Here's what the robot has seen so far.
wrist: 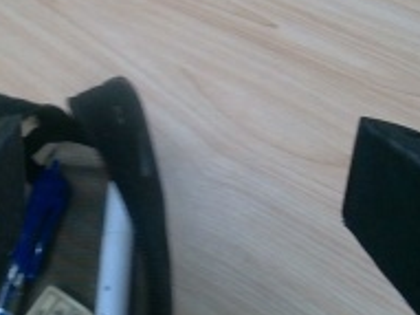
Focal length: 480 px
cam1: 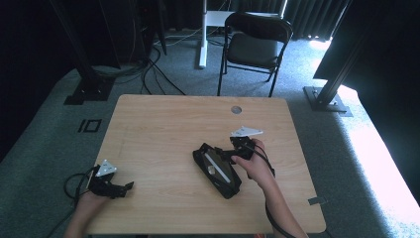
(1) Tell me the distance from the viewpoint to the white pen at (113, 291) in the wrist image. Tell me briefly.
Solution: That's 0.188 metres.
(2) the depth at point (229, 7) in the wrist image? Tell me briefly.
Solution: It's 0.290 metres away.
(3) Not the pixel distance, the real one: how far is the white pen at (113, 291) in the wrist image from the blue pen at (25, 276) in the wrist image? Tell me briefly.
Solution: Around 0.037 metres.
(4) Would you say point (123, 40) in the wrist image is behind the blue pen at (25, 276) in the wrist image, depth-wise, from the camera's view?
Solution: Yes
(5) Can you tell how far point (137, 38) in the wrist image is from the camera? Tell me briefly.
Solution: Estimated at 0.275 metres.
